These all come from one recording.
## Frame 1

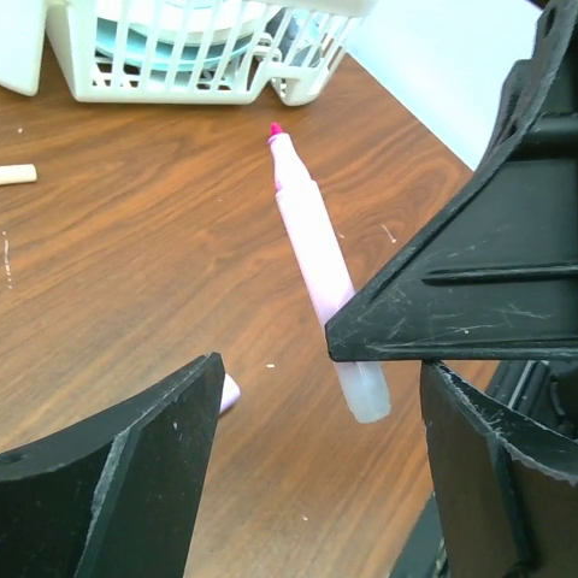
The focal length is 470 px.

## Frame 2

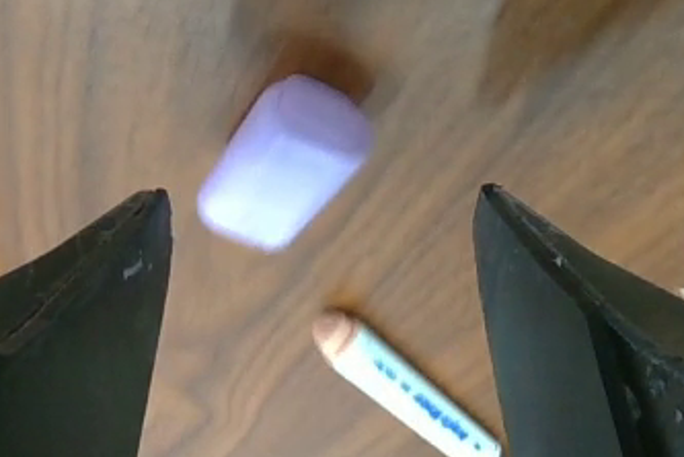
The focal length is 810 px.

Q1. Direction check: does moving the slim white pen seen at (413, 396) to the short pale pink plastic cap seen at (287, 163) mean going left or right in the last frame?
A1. Left.

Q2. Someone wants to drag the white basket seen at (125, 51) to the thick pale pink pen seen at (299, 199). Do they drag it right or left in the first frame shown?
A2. Right.

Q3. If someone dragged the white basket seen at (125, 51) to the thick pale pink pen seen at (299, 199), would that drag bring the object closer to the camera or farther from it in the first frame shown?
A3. Closer.

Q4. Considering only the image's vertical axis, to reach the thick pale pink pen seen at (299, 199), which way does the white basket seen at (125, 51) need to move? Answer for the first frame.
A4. Down.

